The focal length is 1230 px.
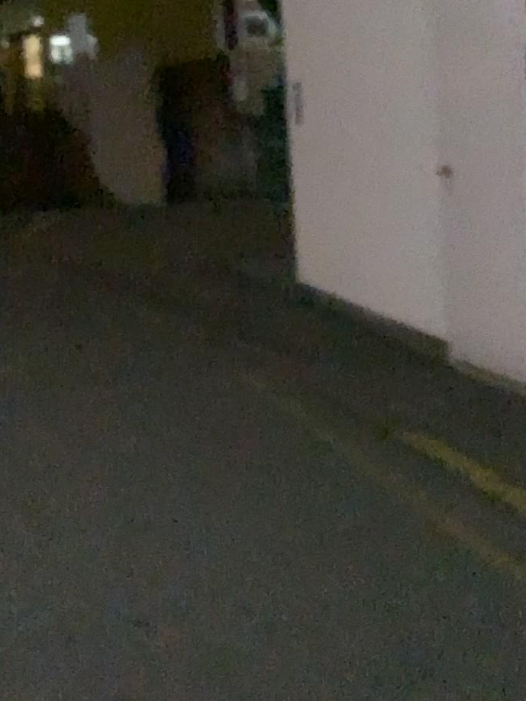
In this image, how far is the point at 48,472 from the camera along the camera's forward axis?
5015mm

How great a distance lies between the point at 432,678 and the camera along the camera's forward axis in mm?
3176

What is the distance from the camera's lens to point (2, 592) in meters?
3.78

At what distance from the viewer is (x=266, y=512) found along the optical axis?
449 centimetres

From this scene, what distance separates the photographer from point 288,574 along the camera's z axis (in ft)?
12.7

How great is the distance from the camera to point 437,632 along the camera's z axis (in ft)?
11.3

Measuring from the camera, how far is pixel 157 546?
4.15 meters
